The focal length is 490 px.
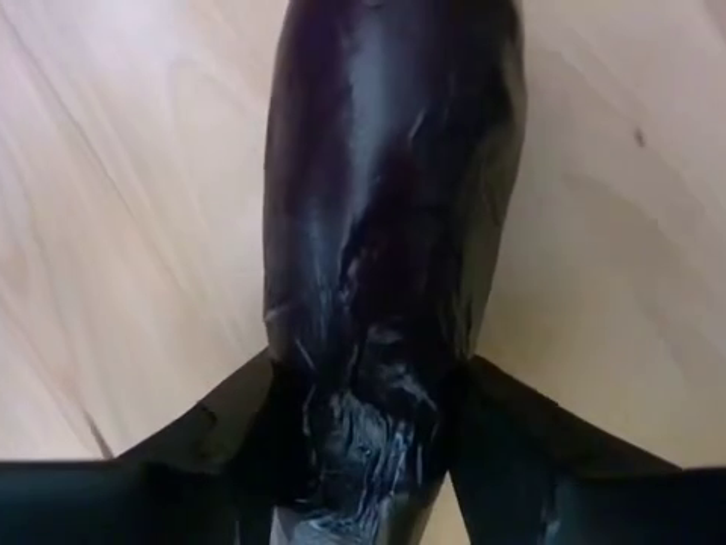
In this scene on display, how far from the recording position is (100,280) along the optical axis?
0.123m

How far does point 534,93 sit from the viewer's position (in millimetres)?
122

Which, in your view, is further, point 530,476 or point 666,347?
point 666,347

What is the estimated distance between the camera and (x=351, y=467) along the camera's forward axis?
0.260 feet

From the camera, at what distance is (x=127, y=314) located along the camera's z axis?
123mm

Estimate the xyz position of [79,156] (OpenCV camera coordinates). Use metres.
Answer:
(-0.074, -0.030, 0.121)

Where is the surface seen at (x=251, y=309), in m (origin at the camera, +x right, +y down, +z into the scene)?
(-0.029, 0.010, 0.124)

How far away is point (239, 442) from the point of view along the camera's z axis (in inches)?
2.43

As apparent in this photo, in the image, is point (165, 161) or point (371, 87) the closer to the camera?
point (371, 87)

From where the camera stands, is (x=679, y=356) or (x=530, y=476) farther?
(x=679, y=356)

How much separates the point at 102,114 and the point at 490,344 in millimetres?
115

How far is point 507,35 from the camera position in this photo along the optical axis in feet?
0.254

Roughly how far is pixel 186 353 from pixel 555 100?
11.2 centimetres

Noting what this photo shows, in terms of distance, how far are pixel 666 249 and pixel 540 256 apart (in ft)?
0.099

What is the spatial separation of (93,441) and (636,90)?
164mm

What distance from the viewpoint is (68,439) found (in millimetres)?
125

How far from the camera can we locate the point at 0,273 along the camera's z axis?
0.401 ft

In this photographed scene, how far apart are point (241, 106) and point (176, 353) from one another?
6.5 centimetres

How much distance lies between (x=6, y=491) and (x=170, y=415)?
0.316ft

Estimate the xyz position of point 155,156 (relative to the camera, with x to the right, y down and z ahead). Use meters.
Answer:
(-0.053, -0.030, 0.121)

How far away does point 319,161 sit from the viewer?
0.075 metres
